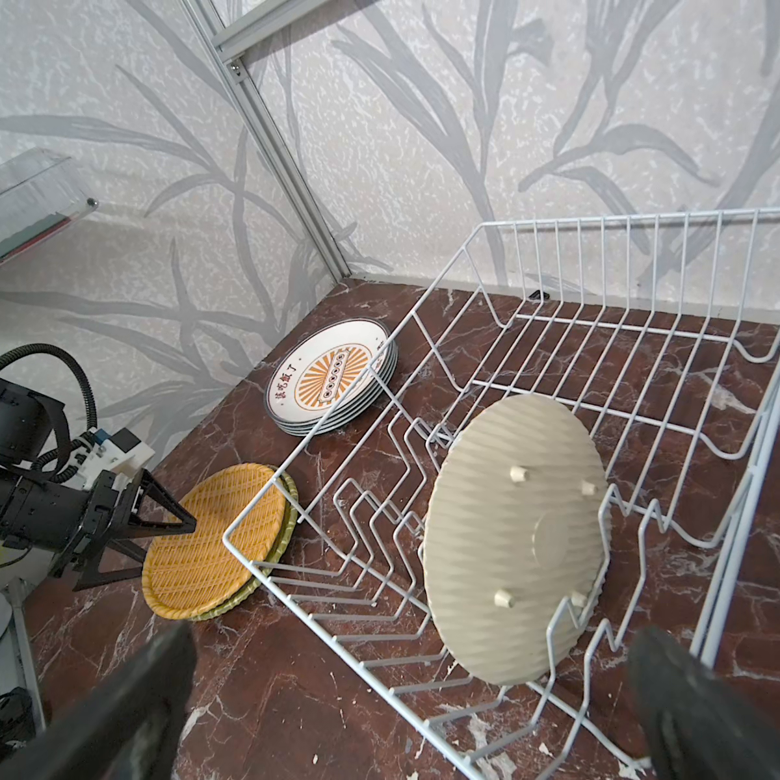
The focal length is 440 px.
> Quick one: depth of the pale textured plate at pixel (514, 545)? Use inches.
10.8 inches
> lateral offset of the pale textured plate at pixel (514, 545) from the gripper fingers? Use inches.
2.6 inches to the right
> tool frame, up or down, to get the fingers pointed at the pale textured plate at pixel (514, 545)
down
